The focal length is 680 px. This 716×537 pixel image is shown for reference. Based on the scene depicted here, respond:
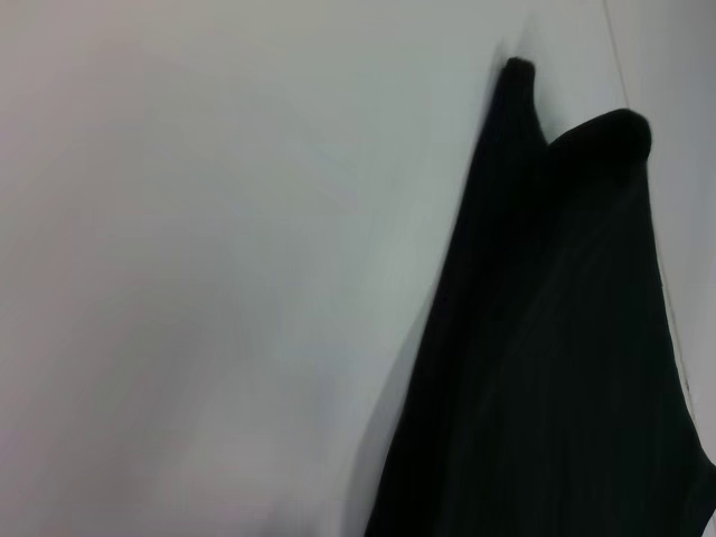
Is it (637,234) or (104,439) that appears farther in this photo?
(637,234)

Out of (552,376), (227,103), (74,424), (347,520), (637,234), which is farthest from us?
(637,234)

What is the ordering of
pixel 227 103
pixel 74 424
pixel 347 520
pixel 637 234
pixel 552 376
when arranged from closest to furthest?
pixel 74 424 → pixel 227 103 → pixel 347 520 → pixel 552 376 → pixel 637 234

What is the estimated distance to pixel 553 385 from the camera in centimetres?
33.4

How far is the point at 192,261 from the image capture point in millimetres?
154

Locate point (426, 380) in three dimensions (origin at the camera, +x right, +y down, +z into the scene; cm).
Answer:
(2.7, 3.9, 24.3)

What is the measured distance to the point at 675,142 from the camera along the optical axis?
23.41 inches

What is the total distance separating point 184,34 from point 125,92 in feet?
0.07

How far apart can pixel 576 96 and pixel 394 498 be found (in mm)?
256

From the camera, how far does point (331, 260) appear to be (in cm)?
19.7

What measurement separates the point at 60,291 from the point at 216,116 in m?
0.06

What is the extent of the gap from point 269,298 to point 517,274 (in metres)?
0.15

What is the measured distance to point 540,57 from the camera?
33.3 cm

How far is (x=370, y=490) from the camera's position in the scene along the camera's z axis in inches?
8.44

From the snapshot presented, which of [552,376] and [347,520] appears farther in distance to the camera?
[552,376]

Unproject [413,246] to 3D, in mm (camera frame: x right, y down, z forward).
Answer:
(22, -9, 236)

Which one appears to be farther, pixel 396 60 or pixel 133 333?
pixel 396 60

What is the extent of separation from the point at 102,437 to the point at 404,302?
0.392ft

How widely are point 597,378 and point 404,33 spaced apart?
0.807 feet

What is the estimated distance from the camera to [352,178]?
0.21m

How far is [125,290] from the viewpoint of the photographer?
0.14 m

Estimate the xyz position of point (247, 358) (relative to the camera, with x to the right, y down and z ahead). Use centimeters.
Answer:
(-2.5, 2.1, 16.8)

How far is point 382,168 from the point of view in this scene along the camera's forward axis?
0.22 m
